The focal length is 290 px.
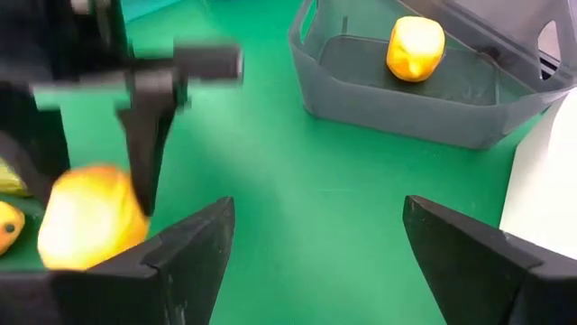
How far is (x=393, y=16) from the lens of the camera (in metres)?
0.35

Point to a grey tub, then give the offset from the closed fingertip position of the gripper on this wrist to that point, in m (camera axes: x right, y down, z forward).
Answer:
(415,81), offset (0.119, -0.102, 0.191)

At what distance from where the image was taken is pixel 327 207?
9.81 inches

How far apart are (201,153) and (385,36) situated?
9.74 inches

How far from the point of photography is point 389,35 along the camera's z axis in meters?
0.34

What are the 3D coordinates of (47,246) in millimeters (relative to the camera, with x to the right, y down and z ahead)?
(-125, 42, 152)

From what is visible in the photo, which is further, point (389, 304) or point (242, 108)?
point (242, 108)

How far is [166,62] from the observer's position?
14.8 cm

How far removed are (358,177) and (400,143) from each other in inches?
2.13

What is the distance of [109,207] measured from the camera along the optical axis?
160 millimetres

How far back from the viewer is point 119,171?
0.17 metres

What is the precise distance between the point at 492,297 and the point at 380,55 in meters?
0.31

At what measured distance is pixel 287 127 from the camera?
0.963ft

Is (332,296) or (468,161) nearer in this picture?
(332,296)

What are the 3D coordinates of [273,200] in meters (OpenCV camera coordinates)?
(-0.013, 0.032, 0.255)

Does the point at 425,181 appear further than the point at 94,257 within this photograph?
Yes

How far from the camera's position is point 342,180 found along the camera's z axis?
0.857ft

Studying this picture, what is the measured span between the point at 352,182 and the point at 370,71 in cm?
13.4
